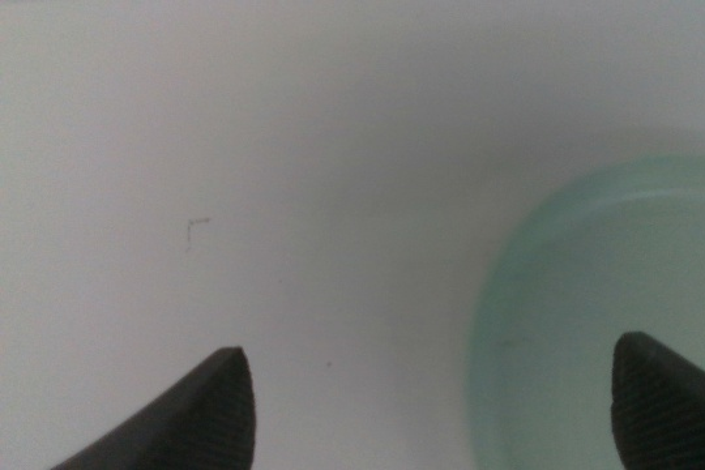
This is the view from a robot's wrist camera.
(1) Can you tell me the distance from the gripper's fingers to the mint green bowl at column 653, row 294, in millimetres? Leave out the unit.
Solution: 129
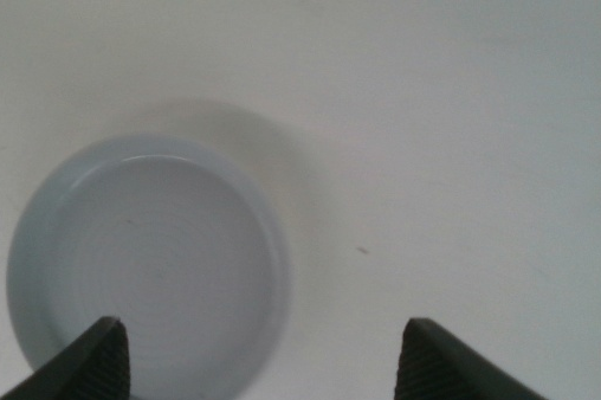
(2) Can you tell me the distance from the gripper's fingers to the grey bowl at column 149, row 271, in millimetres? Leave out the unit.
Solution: 219
